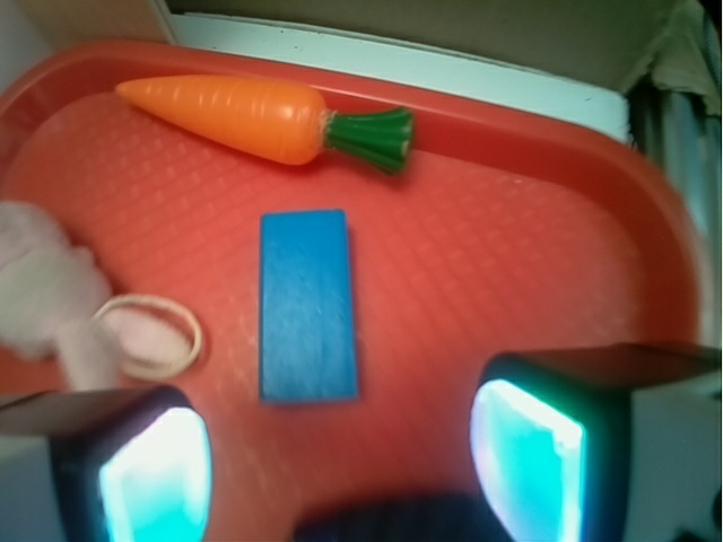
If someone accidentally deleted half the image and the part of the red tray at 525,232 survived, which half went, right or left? left
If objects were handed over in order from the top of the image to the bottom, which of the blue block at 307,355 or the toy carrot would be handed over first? the toy carrot
